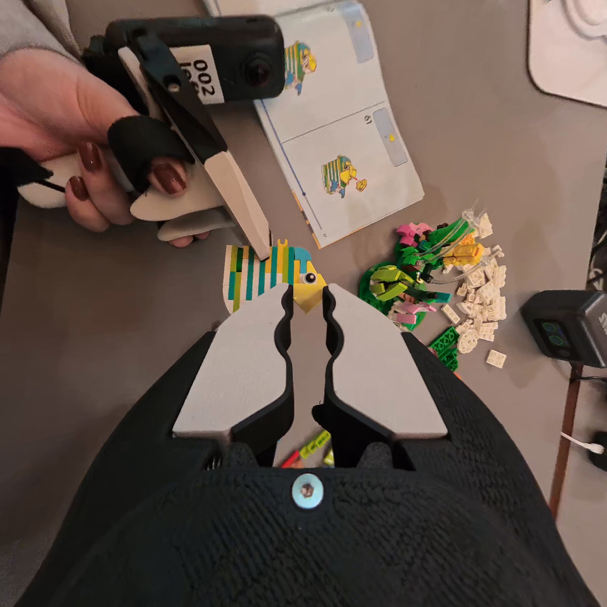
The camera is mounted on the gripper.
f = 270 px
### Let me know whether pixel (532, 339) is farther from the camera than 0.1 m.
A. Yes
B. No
A.

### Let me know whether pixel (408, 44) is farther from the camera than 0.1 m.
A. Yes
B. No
A.

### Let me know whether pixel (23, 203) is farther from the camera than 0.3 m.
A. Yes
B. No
B.

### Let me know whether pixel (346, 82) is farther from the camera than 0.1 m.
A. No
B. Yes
B.

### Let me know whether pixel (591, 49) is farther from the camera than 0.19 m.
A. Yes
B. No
A.

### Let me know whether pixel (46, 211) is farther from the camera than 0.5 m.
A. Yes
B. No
B.

